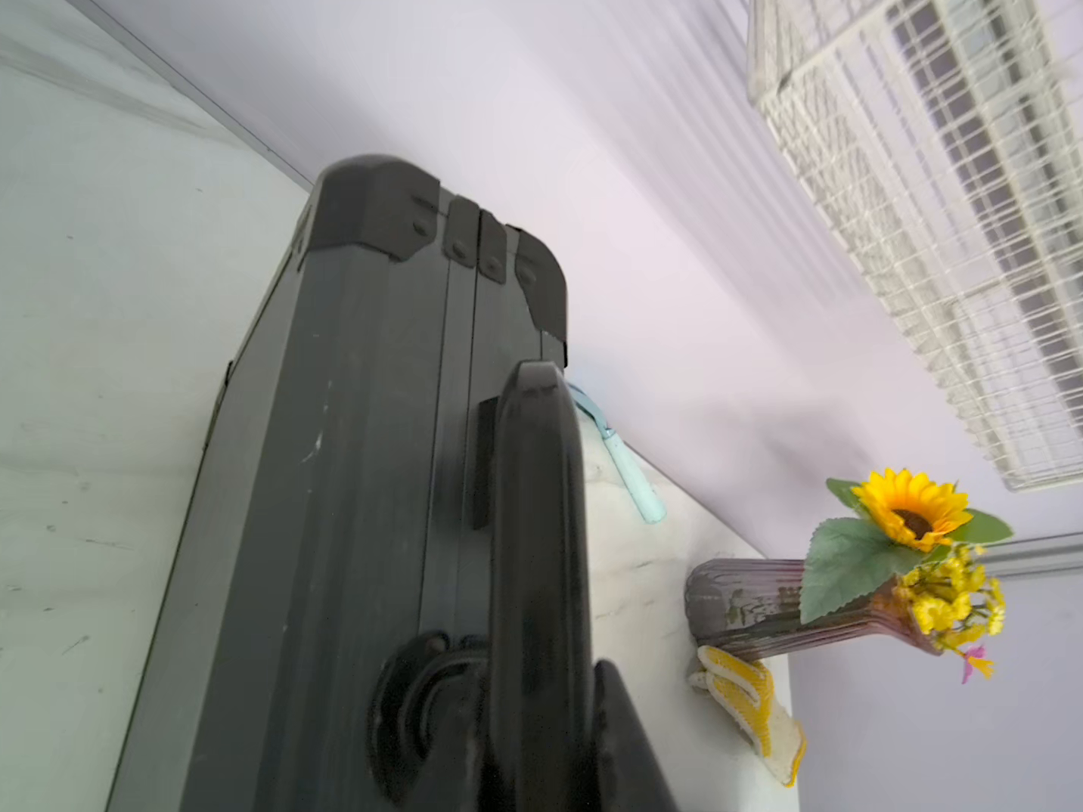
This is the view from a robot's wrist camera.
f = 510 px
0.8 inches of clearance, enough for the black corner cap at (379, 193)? no
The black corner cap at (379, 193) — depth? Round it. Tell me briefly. 6 inches or so.
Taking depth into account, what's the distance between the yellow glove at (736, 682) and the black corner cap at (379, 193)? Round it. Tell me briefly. Around 22 inches.
